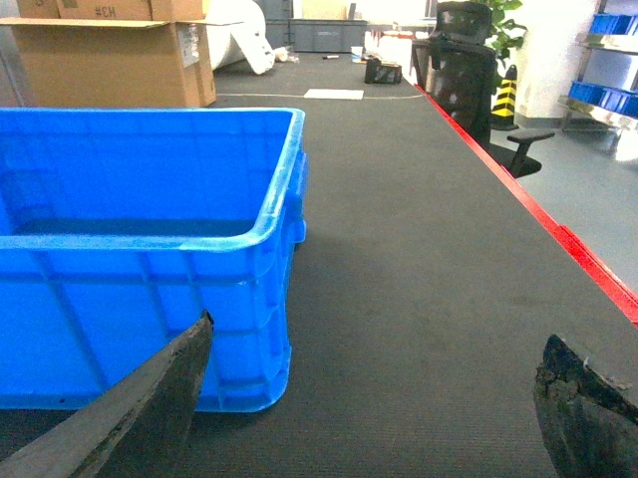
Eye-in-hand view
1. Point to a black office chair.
<464, 69>
